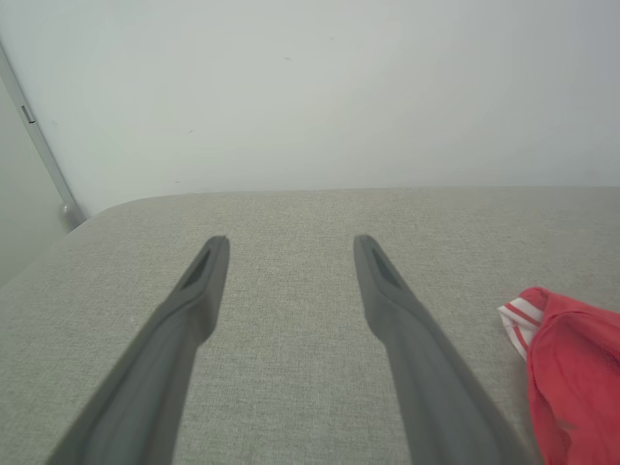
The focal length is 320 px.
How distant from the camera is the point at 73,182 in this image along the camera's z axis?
29.34 inches

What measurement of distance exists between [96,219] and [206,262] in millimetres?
454

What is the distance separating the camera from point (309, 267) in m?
0.302

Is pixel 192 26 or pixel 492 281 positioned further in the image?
pixel 192 26

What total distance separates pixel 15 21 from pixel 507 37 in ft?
2.878

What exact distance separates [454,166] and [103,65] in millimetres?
711

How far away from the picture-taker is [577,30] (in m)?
0.479

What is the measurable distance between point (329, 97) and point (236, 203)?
28.3 centimetres

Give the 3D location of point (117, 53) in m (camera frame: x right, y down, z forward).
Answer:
(-0.359, -0.335, 0.563)

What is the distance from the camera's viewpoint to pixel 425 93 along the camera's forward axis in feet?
1.820

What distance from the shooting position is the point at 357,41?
51.8cm

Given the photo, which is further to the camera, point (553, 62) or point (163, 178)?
point (163, 178)

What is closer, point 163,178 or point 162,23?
point 162,23

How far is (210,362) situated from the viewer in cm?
22.3

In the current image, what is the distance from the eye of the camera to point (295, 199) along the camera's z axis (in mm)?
442

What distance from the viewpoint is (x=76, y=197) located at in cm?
77.3

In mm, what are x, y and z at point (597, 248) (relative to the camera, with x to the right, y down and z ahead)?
(273, 15, 297)
